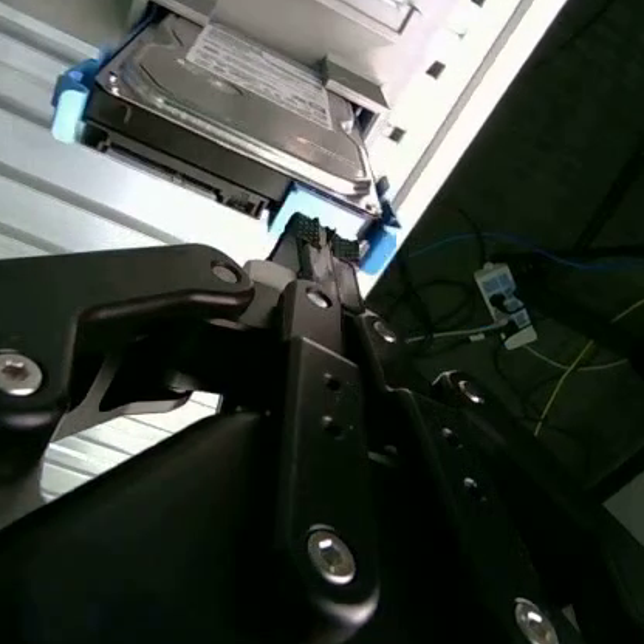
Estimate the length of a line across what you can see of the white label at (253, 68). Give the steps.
Real size ≈ 6.0 cm
Edges: (197, 40), (327, 105)
Size in pixels = √((327 - 197)² + (105 - 40)²) = 145 px
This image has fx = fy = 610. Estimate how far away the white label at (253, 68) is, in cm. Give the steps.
Depth = focal length · real size / size in pixels = 610 · 6.0 / 145 = 25.2 cm
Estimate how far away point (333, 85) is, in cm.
28.4
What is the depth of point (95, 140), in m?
0.189
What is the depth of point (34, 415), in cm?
6.8
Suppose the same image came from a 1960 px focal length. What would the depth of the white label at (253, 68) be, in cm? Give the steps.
Depth = focal length · real size / size in pixels = 1960 · 6.0 / 145 = 81.1 cm
